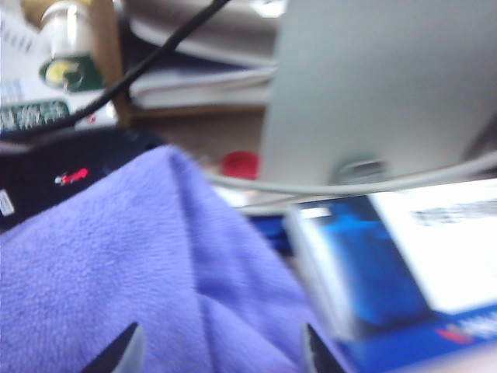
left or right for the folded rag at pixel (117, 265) left
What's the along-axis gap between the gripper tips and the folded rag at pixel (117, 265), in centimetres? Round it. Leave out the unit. 5
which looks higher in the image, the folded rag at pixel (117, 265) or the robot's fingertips the folded rag at pixel (117, 265)
